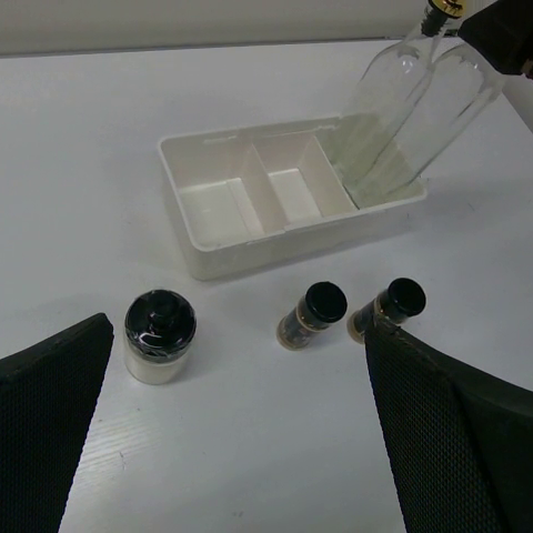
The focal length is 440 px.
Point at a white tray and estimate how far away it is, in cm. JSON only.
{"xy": [257, 197], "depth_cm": 53.9}
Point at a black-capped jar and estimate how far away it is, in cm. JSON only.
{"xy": [321, 308], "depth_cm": 40.1}
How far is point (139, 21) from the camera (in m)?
0.62
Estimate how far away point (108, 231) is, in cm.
49.8
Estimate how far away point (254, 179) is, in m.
0.53
